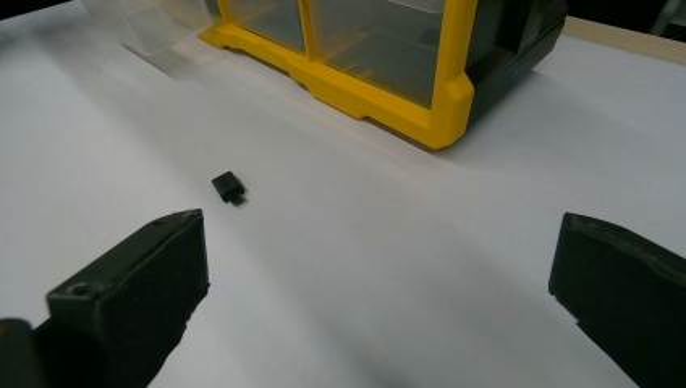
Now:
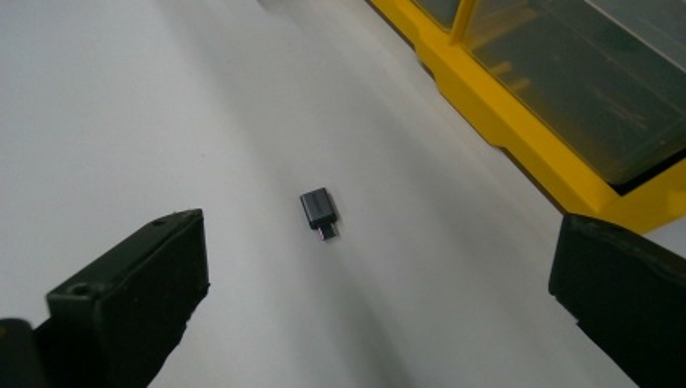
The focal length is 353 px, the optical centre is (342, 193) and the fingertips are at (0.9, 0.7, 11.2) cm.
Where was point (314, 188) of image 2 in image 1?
[222, 172]
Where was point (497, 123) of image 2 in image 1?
[356, 100]
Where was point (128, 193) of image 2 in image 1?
[69, 216]
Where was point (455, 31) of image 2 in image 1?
[309, 51]
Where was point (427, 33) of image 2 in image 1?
[292, 58]
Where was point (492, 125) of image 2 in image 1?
[353, 103]
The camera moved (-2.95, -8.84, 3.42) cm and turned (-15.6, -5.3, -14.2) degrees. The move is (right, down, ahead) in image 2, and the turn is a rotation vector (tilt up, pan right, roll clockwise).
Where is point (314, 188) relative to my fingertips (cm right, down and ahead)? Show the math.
Match in image 1: (222, 172)
Lens distortion: small
Without the rotation = (222, 172) rotated by (15.6, 5.3, 14.2) degrees = (272, 48)
Parallax in y = 48 - 188 = -140 px
Pixels from centre = 48 - 193 = -145 px
Depth = (focal length · move down - pixels from centre · move ahead) / parallax = (353 · (-8.84) - (-145) · 3.42) / (-140) = (-3120.52 - (-495.9)) / (-140) = -2624.62 / (-140) = 18.7 cm
Right of the camera = (x - centre x) · depth / focal length = (314 - 342) · 18.7 / 353 = -1.5 cm
Down from the camera = (y - centre y) · depth / focal length = (188 - 193) · 18.7 / 353 = -0.3 cm
Offset = (right, down, depth) - fingertips = (-1.5, -0.3, 18.7) - (0.9, 0.7, 11.2) = (-2.4, -1.0, 7.5) cm
Is that point where the fingertips would close? no
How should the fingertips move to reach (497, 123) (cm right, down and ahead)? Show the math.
Match in image 1: (356, 100)
Lens distortion: small
Without the rotation = (356, 100) rotated by (15.6, 5.3, 14.2) degrees = (431, -3)
Parallax in y = -3 - 123 = -126 px
Pixels from centre = -3 - 193 = -196 px
Depth = (focal length · move down - pixels from centre · move ahead) / parallax = (353 · (-8.84) - (-196) · 3.42) / (-126) = (-3120.52 - (-670.32)) / (-126) = -2450.2 / (-126) = 19.4 cm
Right of the camera = (x - centre x) · depth / focal length = (497 - 342) · 19.4 / 353 = 8.5 cm
Down from the camera = (y - centre y) · depth / focal length = (123 - 193) · 19.4 / 353 = -3.8 cm
Offset = (right, down, depth) - fingertips = (8.5, -3.8, 19.4) - (0.9, 0.7, 11.2) = (7.6, -4.5, 8.2) cm
Is that point where the fingertips would close? no
